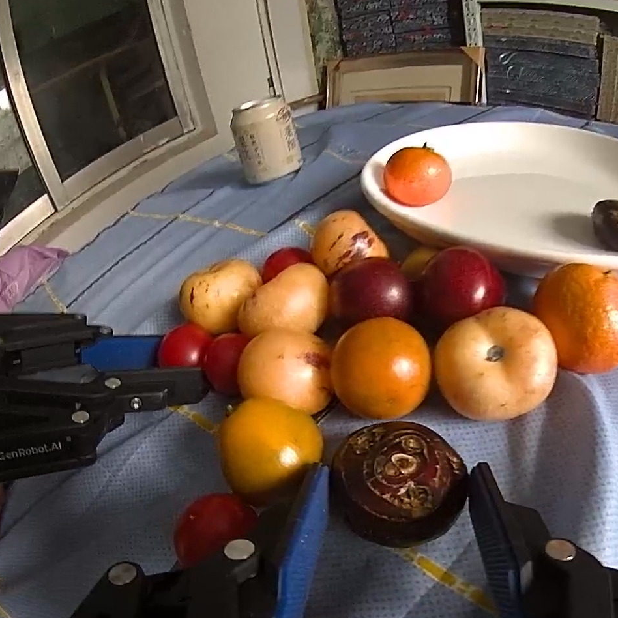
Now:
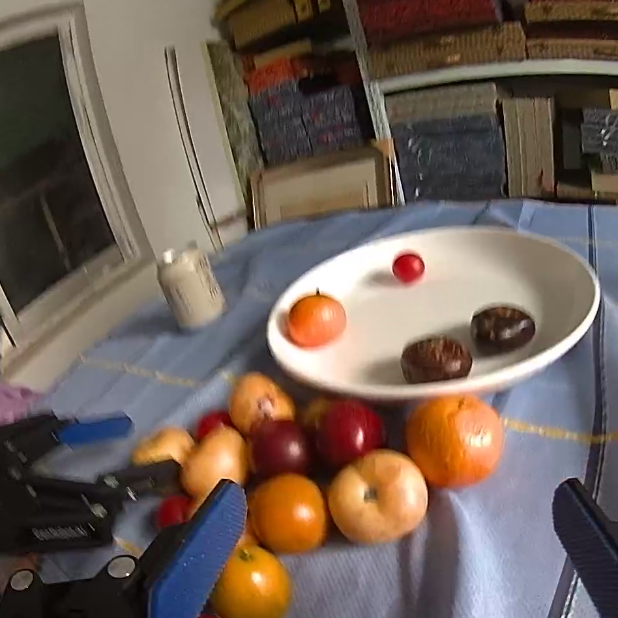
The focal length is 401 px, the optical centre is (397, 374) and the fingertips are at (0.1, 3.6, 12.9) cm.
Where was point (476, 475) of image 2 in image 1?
[610, 361]
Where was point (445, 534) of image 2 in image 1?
[574, 421]
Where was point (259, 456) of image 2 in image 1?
[346, 298]
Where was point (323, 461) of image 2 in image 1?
[430, 313]
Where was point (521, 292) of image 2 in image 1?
out of view
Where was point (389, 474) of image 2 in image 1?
[523, 334]
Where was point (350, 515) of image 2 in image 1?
[466, 376]
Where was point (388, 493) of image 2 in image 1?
[518, 356]
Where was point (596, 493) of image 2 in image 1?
out of view
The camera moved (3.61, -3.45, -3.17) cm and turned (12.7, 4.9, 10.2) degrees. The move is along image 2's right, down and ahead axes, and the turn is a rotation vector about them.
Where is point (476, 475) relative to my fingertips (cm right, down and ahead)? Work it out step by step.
Match in image 1: (610, 361)
Lens distortion: too large to triangulate
Depth ≈ 18.0 cm
Right of the camera ≈ 3.7 cm
Down from the camera ≈ 4.7 cm
From the fingertips = (right, down, depth) − fingertips = (3.7, 4.7, 18.0) − (0.1, 3.6, 12.9) = (3.6, 1.1, 5.1) cm
Between the fingers? no
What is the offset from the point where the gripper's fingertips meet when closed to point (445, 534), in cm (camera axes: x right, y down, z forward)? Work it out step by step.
Match in image 1: (574, 421)
Lens distortion: large, but it mostly cancels out here
Corrected for the turn = (574, 421) rotated by (-12.7, -4.9, -10.2) degrees = (554, 481)
Disparity in x = 554 − 445 = 109 px
Pixels from centre = 554 − 397 = 157 px
Depth = (focal length × move right − pixels from centre × move ahead) ÷ disparity = (401 × 3.61 − 157 × (-3.17)) ÷ 109 = (1447.61 − (-497.69)) ÷ 109 = 1945.3 ÷ 109 = 17.8 cm
Right of the camera ≈ 2.3 cm
Down from the camera ≈ 7.6 cm
From the fingertips = (right, down, depth) − fingertips = (2.3, 7.6, 17.8) − (0.1, 3.6, 12.9) = (2.2, 4.0, 4.9) cm
Between the fingers? no
